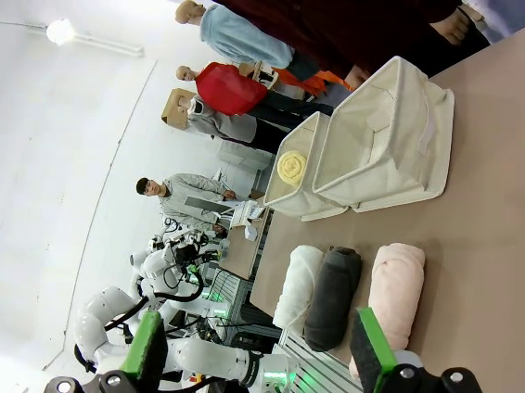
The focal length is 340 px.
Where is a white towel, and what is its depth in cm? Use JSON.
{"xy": [294, 286], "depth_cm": 78.1}
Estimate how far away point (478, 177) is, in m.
0.430
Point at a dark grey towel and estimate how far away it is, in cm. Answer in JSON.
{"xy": [331, 295], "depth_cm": 62.8}
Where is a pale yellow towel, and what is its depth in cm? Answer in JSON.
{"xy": [291, 167], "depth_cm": 77.4}
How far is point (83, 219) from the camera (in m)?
4.150
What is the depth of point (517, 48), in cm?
37.5
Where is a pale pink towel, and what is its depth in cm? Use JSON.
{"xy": [390, 300], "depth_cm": 45.5}
